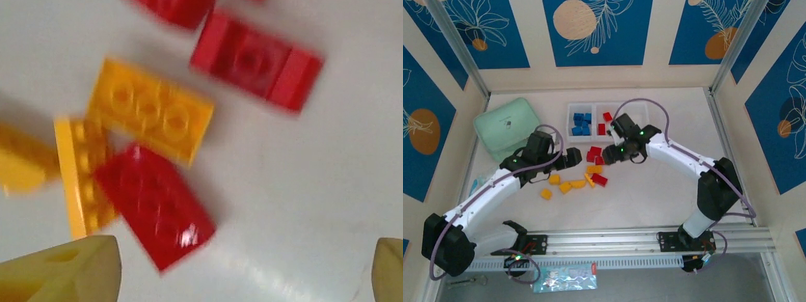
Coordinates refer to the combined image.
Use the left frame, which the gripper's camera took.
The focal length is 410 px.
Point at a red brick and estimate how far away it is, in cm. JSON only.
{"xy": [155, 208], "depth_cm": 20.7}
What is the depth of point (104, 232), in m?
0.239
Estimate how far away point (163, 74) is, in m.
0.225
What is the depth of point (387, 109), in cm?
19.8
